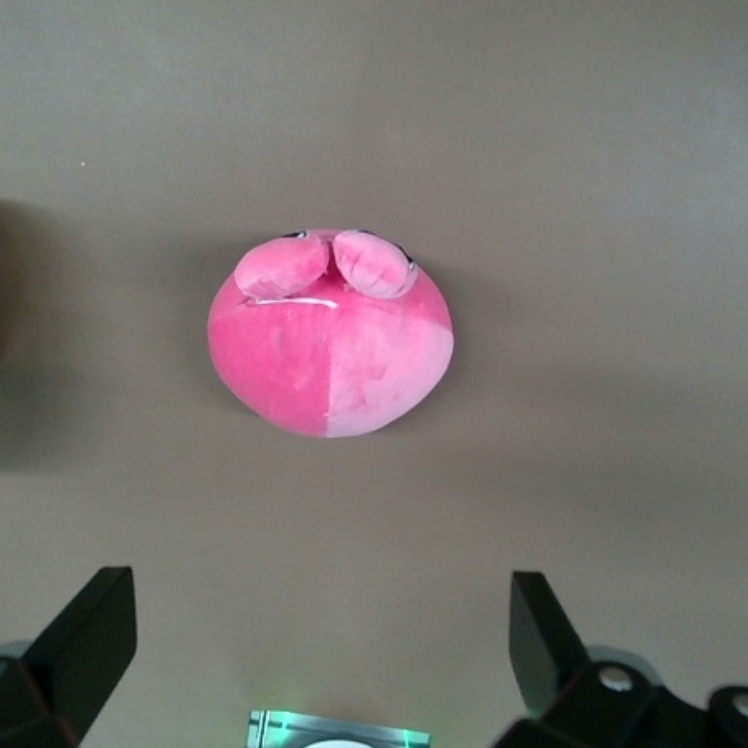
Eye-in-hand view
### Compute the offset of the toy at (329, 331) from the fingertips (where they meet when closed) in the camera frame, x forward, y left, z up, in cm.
[26.7, 1.8, 7.5]

